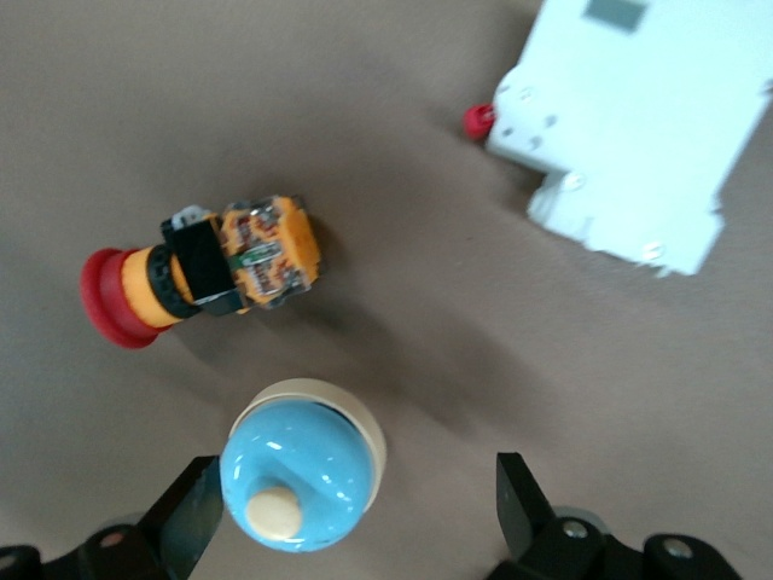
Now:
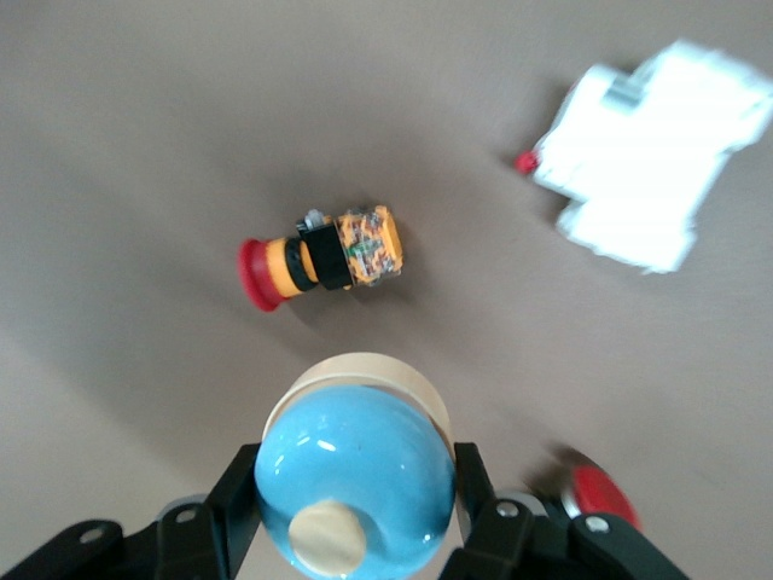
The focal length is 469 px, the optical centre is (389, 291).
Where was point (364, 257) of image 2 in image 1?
[256, 269]
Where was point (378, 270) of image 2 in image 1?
[278, 285]
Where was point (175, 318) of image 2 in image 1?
[35, 358]
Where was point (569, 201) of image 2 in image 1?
[545, 177]
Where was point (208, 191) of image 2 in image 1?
[60, 187]
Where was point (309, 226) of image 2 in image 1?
[177, 227]
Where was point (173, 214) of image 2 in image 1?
[17, 220]
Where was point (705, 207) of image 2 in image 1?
[734, 180]
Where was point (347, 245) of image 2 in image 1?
[231, 253]
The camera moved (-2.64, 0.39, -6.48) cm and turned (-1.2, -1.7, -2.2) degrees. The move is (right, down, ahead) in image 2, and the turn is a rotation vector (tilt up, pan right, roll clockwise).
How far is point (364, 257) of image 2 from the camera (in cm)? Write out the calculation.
In image 1: (256, 269)
Lens distortion: small
With the camera's turn undone = (256, 269) rotated by (1.2, 1.7, 2.2) degrees = (272, 255)
Shift in x = 272 - 364 = -92 px
Pixels from centre = 272 - 389 = -117 px
Depth = (focal length * move right - pixels from centre * move ahead) / shift = (469 * (-2.64) - (-117) * (-6.48)) / (-92) = (-1238.16 - 758.16) / (-92) = -1996.32 / (-92) = 21.7 cm
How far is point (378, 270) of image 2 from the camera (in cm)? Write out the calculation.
In image 1: (278, 285)
Lens distortion: small
With the camera's turn undone = (278, 285) rotated by (1.2, 1.7, 2.2) degrees = (293, 271)
Shift in x = 293 - 378 = -85 px
Pixels from centre = 293 - 389 = -96 px
Depth = (focal length * move right - pixels from centre * move ahead) / shift = (469 * (-2.64) - (-96) * (-6.48)) / (-85) = (-1238.16 - 622.08) / (-85) = -1860.24 / (-85) = 21.9 cm
